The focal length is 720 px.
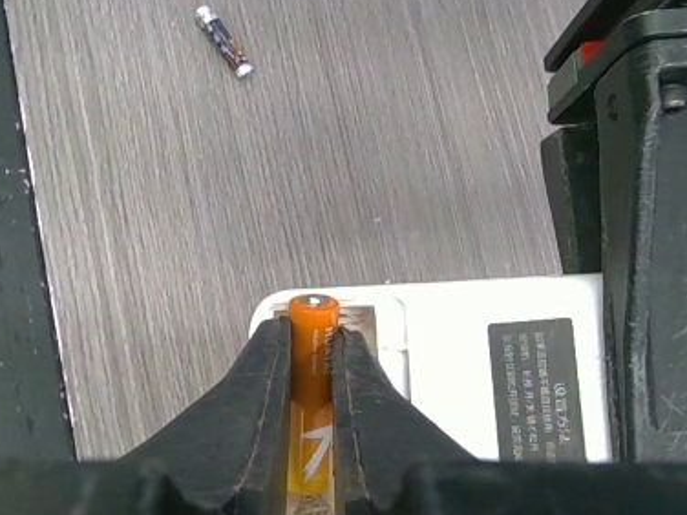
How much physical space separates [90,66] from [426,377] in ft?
0.91

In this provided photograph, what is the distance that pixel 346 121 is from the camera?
40.0cm

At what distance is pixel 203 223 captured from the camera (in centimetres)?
36.2

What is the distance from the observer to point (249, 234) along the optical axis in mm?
369

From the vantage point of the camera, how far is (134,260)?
13.65 inches

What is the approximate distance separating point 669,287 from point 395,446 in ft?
0.28

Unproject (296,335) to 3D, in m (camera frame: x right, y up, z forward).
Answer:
(-0.009, -0.015, 0.136)

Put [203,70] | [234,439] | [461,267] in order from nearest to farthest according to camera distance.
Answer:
[234,439], [203,70], [461,267]

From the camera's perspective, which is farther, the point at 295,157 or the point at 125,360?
the point at 295,157

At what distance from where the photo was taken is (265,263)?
37.0 cm

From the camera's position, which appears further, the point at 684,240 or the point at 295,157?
the point at 295,157

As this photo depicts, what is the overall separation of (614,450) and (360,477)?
98 millimetres

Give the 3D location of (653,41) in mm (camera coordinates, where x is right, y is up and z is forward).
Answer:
(59, 41, 136)

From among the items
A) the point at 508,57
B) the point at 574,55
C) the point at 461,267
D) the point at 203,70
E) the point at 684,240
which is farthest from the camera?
the point at 508,57

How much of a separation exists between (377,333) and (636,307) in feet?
0.17

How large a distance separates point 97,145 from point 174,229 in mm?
56

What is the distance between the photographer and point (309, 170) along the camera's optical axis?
0.39m

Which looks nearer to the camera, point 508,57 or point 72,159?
point 72,159

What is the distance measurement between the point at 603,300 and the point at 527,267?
0.917ft

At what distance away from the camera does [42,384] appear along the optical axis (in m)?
0.32

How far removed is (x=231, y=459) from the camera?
7.8cm

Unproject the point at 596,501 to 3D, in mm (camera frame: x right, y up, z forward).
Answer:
(12, -11, 34)

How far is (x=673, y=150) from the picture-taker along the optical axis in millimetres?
141
